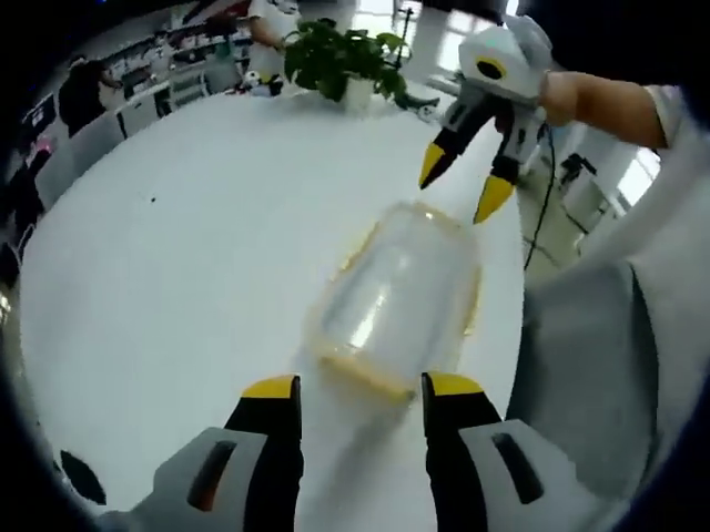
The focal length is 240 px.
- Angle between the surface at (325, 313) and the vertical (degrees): 90
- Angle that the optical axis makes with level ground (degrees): 54
